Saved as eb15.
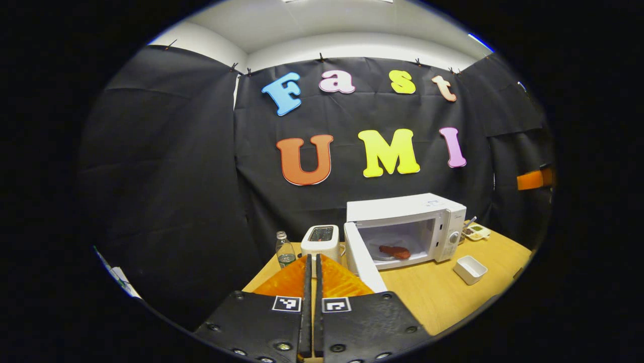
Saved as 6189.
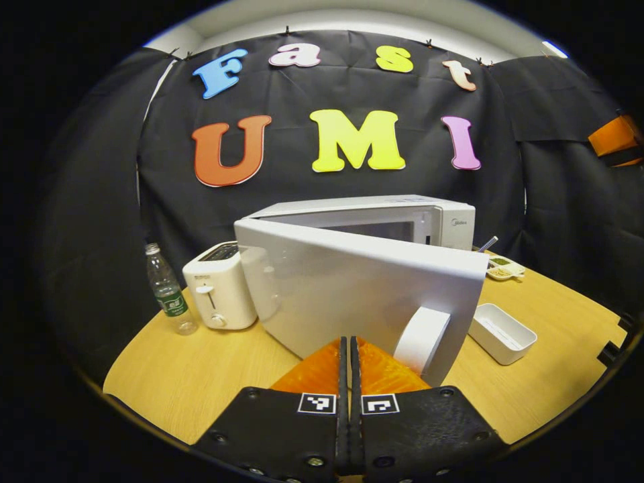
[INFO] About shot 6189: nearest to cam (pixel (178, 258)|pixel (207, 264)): pixel (207, 264)
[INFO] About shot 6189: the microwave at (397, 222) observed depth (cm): 34.9
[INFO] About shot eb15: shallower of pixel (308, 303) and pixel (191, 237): pixel (308, 303)
